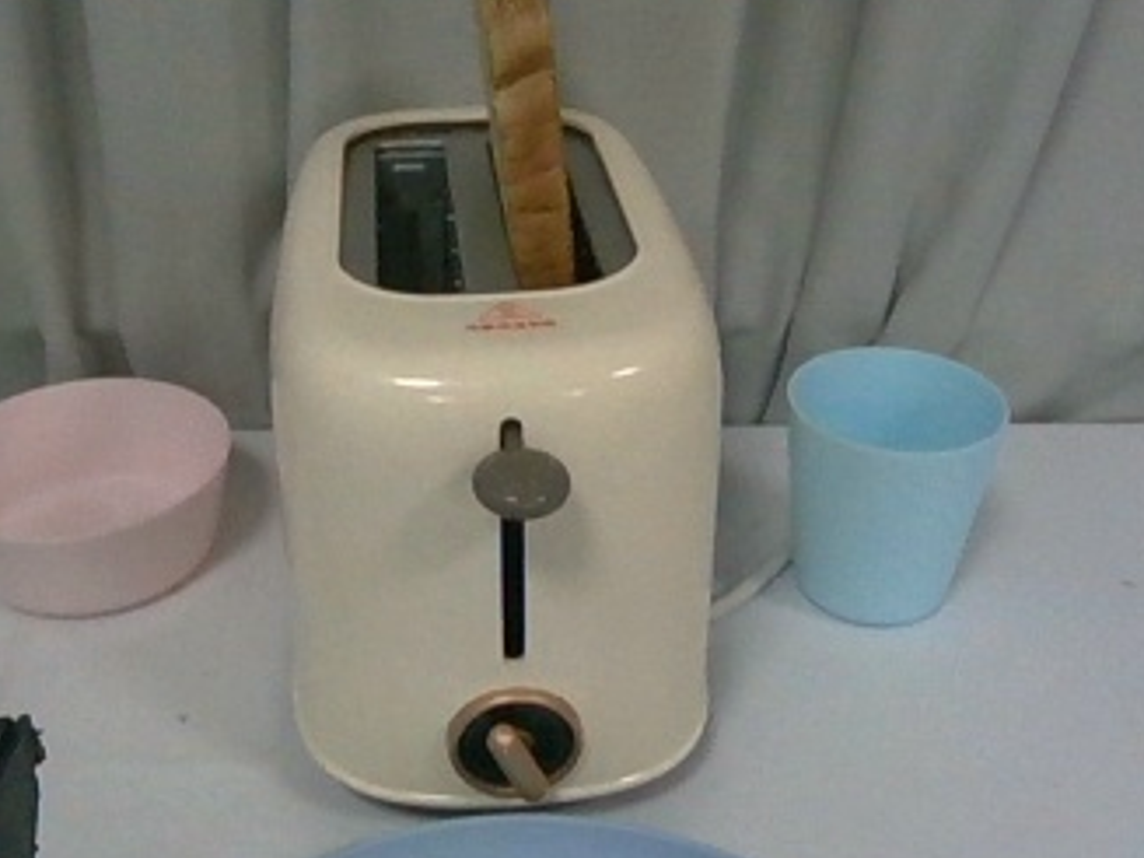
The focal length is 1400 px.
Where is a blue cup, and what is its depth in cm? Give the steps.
Pixel: (876, 481)
Endpoints: (897, 348), (897, 625)
Size in pixels = 625 - 348 = 277 px
True size ≈ 9.9 cm
Depth = focal length · true size / size in pixels = 1400 · 9.9 / 277 = 50.0 cm
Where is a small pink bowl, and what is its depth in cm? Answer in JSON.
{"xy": [75, 492], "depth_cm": 57.2}
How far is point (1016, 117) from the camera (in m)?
0.51
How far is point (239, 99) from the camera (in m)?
0.51
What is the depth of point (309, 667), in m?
0.41
